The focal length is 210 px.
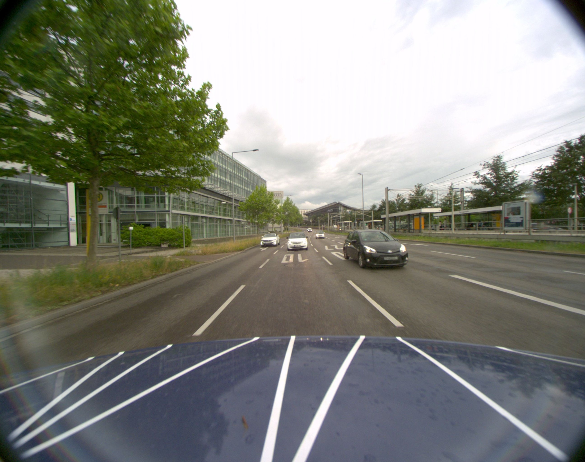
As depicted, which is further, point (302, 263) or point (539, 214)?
point (539, 214)

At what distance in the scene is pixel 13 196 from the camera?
64.2 ft

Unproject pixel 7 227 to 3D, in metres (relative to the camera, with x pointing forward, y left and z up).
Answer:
(19.52, 27.22, 0.55)

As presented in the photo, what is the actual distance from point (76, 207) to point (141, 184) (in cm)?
2451

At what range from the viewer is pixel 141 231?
71.9 ft

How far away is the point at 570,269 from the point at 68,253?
30174 millimetres

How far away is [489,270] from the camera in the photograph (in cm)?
721

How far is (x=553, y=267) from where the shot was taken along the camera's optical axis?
7332 mm

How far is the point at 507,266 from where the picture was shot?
775 cm

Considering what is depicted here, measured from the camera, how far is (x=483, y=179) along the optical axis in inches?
1579

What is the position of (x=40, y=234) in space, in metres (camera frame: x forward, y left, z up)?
(23.97, 29.55, -0.14)

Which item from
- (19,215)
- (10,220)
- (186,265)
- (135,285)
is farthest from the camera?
(19,215)

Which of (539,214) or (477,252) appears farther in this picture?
(539,214)

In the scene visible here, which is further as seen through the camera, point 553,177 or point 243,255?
point 553,177

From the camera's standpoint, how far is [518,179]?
1400 inches

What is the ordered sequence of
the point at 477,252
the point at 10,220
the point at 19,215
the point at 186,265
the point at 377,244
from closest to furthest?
the point at 377,244
the point at 186,265
the point at 477,252
the point at 10,220
the point at 19,215

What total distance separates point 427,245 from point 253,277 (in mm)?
15304

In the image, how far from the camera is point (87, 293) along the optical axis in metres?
5.50

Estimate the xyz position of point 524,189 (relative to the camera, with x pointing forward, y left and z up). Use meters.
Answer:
(35.44, -39.79, 7.53)

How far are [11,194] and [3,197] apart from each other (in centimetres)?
57

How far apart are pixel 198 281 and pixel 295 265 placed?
14.5ft

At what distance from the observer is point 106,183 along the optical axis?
8306 mm

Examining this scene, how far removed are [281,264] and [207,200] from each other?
31.1m
